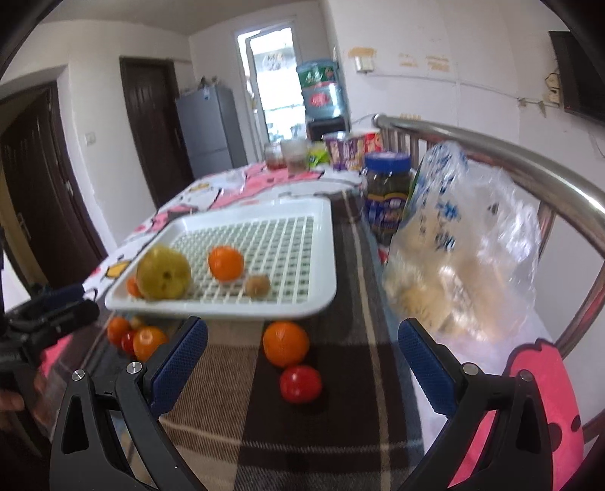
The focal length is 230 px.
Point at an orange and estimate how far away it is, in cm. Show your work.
Pixel: (284, 340)
Edges: (263, 348), (308, 337)
Size in the image = sqrt((308 - 263)^2 + (348 - 337)^2) = 46 px
True size ≈ 3.7 cm
Depth = focal length * true size / size in the image = 230 * 3.7 / 46 = 18.5 cm
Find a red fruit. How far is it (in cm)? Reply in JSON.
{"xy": [301, 386], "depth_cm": 14.4}
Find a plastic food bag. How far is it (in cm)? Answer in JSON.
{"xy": [461, 266], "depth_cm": 14.1}
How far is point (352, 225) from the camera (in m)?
0.360
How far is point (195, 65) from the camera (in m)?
2.068
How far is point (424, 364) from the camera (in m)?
0.075
